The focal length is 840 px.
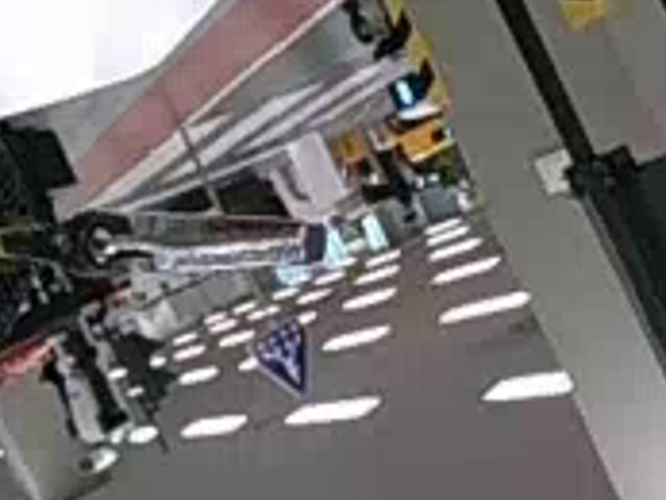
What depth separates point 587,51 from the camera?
98.82 inches

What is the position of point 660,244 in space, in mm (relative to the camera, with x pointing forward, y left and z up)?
(1759, -675, 12)

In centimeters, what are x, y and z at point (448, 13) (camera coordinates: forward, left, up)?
(274.4, -37.4, 77.6)

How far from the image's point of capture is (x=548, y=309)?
2.882m

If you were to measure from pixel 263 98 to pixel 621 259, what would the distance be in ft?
15.338

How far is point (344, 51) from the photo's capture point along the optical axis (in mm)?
5803

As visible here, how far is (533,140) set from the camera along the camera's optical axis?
2710mm

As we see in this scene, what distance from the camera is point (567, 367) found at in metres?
2.914

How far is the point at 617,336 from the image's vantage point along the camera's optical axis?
2738 millimetres

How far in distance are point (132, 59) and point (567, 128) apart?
1114mm

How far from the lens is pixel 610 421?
9.392 feet

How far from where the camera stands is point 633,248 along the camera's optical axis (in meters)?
1.724

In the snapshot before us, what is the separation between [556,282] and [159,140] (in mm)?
3836

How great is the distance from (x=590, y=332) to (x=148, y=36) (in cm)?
230.7

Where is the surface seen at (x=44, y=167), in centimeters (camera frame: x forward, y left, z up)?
(368.3, 129.7, 37.2)

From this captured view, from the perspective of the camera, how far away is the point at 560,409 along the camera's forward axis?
16.342 ft

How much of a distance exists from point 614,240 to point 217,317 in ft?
33.250
